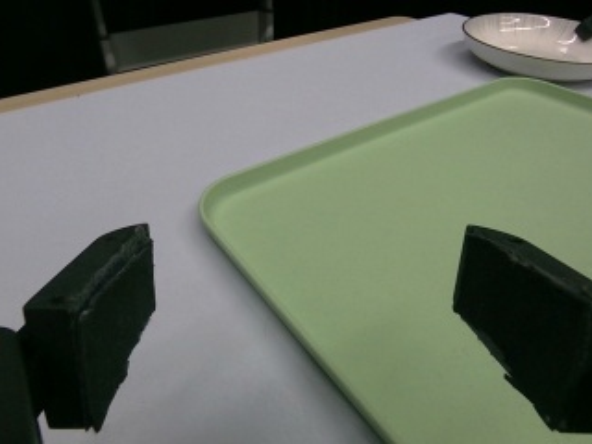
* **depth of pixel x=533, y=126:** 36.5 centimetres
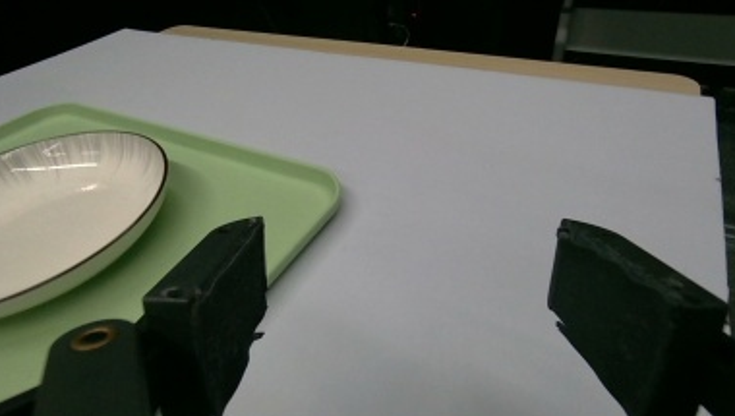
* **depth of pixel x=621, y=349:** 7.6 centimetres
